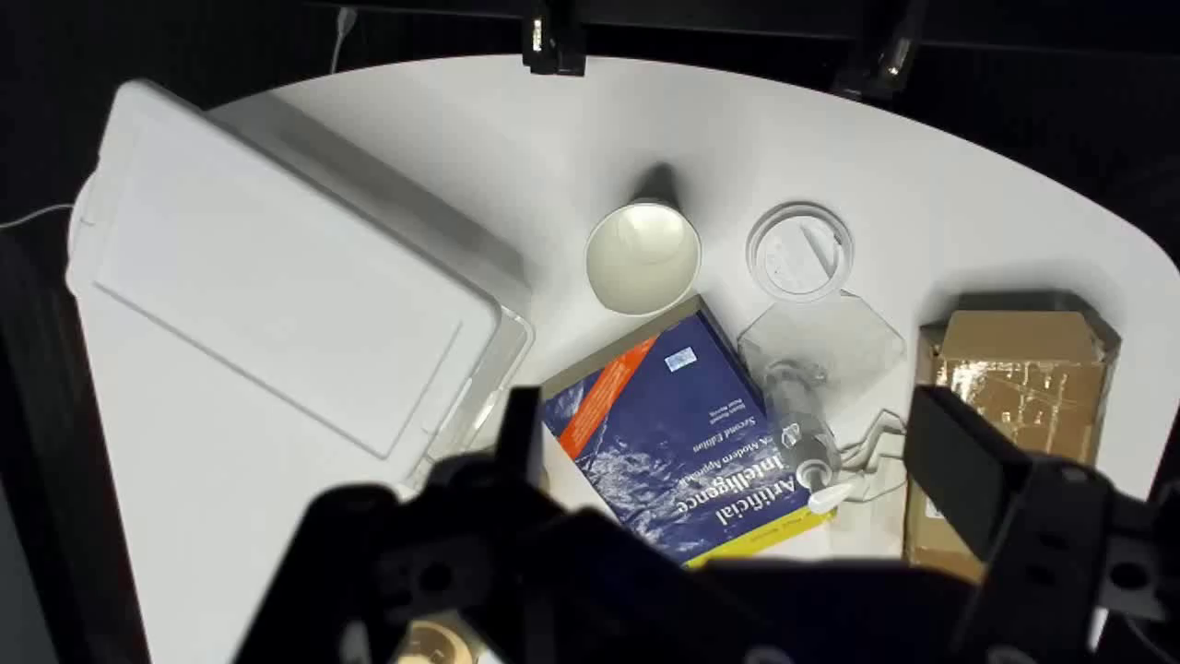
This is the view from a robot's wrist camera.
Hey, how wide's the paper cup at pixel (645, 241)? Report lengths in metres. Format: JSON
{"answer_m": 0.088}
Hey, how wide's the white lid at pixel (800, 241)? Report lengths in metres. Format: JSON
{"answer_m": 0.090}
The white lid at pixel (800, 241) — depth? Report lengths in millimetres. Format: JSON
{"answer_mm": 588}
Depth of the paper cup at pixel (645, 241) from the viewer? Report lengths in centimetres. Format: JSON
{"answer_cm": 54.1}
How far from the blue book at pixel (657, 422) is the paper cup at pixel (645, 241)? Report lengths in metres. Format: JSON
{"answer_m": 0.166}
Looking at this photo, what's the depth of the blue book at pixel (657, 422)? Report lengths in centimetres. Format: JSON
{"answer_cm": 60.2}
